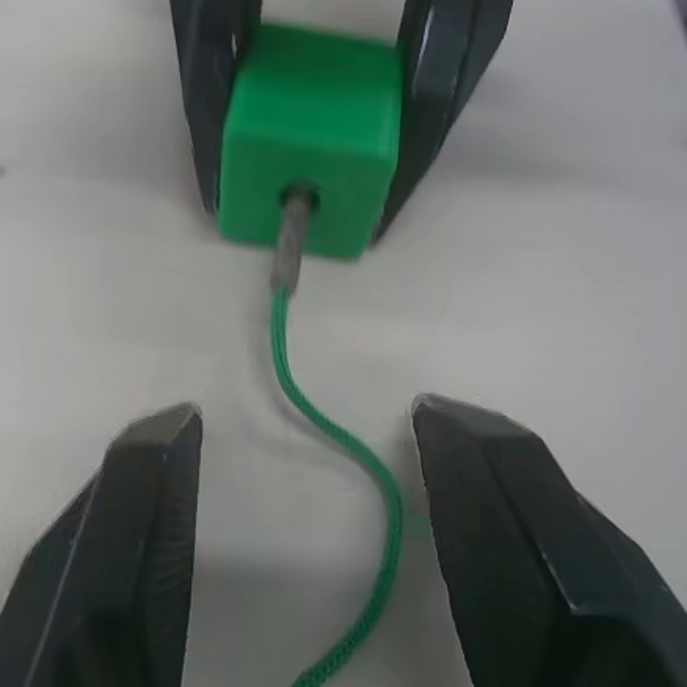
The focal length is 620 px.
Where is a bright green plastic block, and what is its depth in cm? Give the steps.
Location: (314, 105)
Edges: (225, 127), (396, 157)
Span in pixels = √((396 - 225)² + (157 - 127)²) = 174 px
Actual span ≈ 2.8 cm
Depth = focal length × actual span / span in pixels = 620 × 2.8 / 174 = 10.0 cm
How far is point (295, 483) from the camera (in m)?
0.101
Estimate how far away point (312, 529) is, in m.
0.097
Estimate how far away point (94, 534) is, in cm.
6.3
